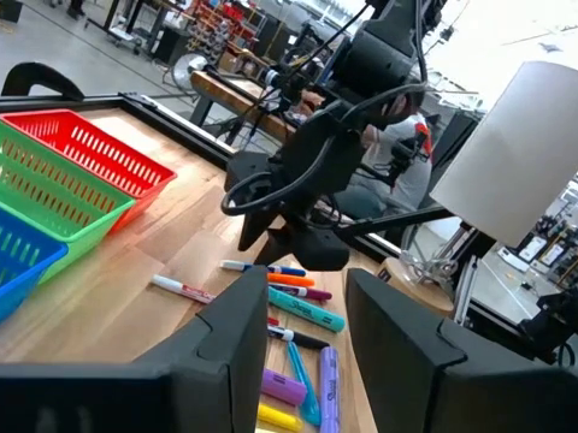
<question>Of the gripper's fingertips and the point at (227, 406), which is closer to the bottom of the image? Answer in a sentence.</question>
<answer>The point at (227, 406) is nearer the bottom of the image than the gripper's fingertips.</answer>
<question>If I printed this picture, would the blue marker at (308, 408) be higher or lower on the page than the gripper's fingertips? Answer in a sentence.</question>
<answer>In the picture, the blue marker at (308, 408) appears lower than the gripper's fingertips.</answer>
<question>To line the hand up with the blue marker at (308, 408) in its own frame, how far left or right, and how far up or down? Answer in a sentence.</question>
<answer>It's 15 millimeters right and 206 millimeters down.</answer>
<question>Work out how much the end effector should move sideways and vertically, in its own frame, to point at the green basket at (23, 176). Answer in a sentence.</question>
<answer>It's 251 millimeters left and 30 millimeters down.</answer>
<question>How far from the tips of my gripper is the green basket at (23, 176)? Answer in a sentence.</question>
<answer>It measures 362 millimeters.</answer>
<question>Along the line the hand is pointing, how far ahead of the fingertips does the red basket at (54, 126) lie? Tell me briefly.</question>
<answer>About 356 millimeters, forward only.</answer>
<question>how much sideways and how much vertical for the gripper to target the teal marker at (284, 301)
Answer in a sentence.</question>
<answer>Adjust 4 millimeters left and 185 millimeters down.</answer>
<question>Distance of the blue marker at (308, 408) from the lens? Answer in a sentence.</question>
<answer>It's roughly 328 millimeters from the lens.</answer>
